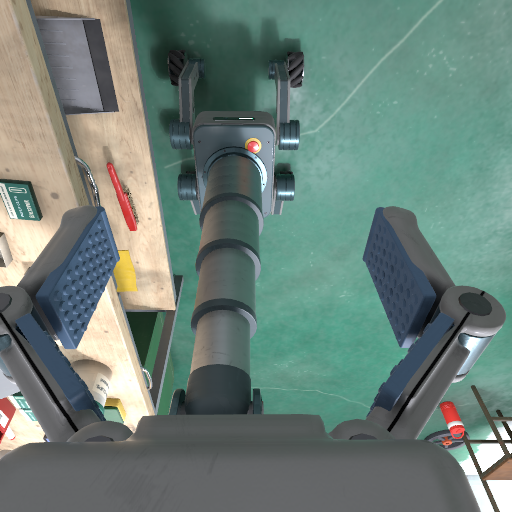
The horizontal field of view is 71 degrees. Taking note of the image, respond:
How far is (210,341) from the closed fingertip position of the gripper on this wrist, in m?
0.472

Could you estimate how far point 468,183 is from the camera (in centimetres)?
157.0

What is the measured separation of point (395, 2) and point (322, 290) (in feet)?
4.339

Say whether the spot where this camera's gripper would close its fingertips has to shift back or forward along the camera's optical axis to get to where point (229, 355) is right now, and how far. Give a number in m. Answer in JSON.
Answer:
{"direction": "forward", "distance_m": 0.424}

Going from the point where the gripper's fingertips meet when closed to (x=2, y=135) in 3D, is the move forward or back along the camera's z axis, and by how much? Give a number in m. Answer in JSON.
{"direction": "forward", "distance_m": 0.357}

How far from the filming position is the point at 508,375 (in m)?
2.610

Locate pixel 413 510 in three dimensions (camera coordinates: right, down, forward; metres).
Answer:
(0.021, 0.033, 0.047)

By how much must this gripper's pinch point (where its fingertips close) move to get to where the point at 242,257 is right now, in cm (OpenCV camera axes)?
(-2.2, 1.2, 59.7)

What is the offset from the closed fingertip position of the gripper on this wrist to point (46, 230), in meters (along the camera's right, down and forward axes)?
(-0.345, -0.034, 0.463)

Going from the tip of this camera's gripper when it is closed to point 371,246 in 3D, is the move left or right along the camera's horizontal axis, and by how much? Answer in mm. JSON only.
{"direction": "right", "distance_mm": 48}

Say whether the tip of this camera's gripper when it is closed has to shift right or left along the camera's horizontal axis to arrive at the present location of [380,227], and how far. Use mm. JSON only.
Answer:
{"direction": "right", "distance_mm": 49}

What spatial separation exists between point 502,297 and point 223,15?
204.1cm

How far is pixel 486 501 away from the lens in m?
3.775

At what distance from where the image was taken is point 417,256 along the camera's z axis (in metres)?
0.106

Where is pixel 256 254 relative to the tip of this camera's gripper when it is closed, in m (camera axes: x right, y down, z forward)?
(0.007, 0.006, 0.624)

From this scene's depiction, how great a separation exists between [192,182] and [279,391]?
2.033m

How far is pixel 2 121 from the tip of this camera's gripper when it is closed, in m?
0.510

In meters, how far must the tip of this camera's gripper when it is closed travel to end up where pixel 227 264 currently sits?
0.569

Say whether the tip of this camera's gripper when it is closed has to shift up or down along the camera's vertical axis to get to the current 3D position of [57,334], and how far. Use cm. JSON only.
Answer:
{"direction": "down", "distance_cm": 3.2}

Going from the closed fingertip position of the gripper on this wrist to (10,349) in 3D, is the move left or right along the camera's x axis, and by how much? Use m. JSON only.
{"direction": "left", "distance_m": 0.055}
